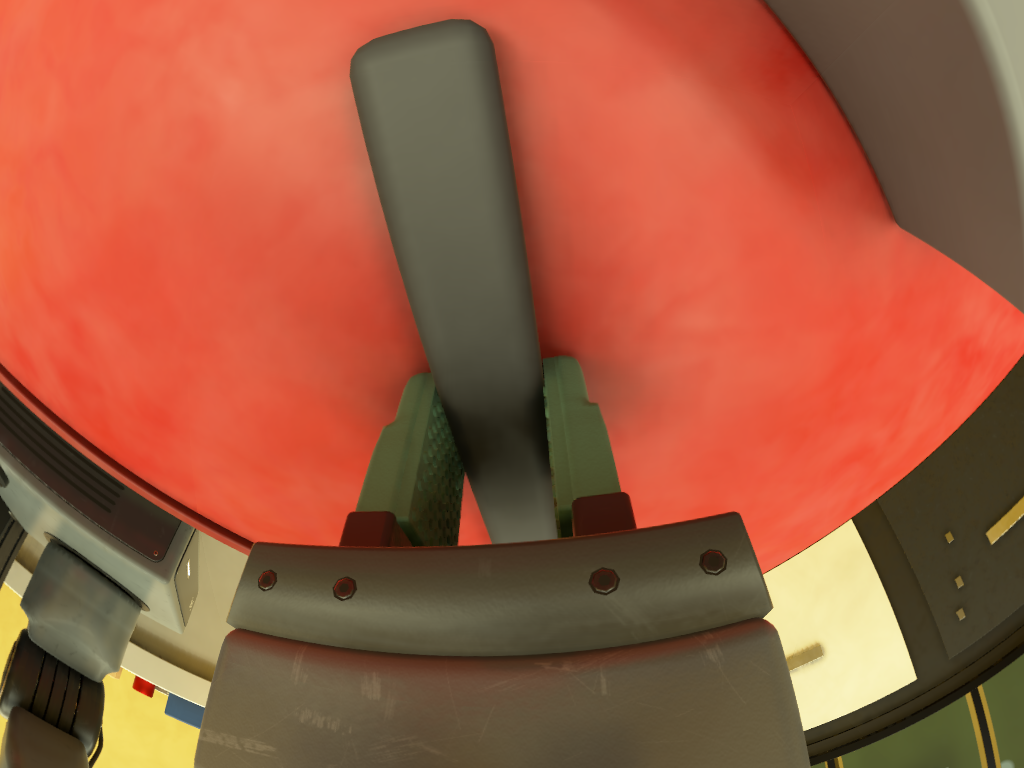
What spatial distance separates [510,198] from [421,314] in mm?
34

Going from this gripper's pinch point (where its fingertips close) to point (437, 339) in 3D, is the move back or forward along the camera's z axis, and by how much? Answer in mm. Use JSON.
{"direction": "back", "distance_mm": 34}

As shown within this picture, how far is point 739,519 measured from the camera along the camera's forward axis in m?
0.060

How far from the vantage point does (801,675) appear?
47.62 inches

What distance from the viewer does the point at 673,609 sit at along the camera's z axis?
0.167 ft

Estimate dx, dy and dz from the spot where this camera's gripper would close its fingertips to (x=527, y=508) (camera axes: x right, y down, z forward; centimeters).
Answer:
(0.9, 3.5, 0.9)

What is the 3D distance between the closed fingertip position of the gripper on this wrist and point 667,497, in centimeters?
8.7

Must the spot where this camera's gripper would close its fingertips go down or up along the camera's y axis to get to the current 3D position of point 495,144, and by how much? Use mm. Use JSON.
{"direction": "up", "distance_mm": 55}

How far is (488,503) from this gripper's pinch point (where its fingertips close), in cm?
3.4

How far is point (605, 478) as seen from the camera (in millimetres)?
80

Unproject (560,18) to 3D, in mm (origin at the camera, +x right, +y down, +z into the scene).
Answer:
(10, -78, 63)

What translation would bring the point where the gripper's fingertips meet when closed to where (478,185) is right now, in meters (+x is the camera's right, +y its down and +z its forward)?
(-0.003, -0.048, -0.057)

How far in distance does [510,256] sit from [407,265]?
2.3cm

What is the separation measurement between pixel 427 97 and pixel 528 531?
14.1 cm

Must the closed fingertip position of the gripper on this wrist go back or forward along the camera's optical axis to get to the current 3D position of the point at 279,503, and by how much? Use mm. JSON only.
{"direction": "forward", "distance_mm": 38}

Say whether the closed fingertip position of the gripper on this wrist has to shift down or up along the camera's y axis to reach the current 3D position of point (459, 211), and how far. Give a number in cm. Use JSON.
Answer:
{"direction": "up", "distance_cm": 4.3}

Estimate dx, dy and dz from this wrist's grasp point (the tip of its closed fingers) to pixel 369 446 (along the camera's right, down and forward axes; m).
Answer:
(-0.048, 0.014, 0.011)

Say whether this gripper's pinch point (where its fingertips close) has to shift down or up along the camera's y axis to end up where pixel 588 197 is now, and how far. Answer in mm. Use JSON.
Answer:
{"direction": "up", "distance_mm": 53}

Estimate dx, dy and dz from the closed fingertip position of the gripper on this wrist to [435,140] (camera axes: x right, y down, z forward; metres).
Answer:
(-0.011, -0.055, -0.063)

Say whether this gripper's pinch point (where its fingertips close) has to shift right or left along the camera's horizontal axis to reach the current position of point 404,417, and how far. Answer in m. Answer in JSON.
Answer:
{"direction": "left", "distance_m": 0.024}
